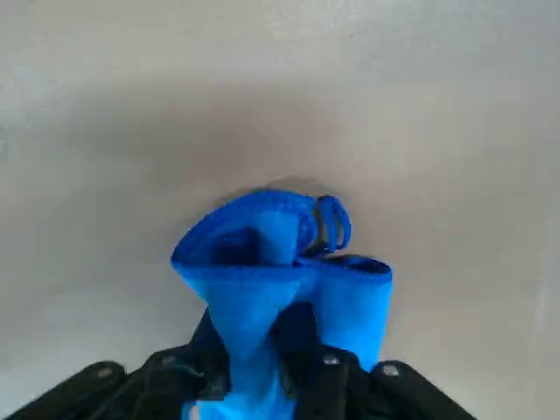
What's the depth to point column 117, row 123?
Roughly 15.3 centimeters
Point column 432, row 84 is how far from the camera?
Roughly 15.2 centimeters
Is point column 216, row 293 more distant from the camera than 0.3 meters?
No
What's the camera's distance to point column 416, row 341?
Roughly 21.1 centimeters
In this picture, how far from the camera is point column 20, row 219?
Roughly 16.9 centimeters
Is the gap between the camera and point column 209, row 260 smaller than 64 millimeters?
No
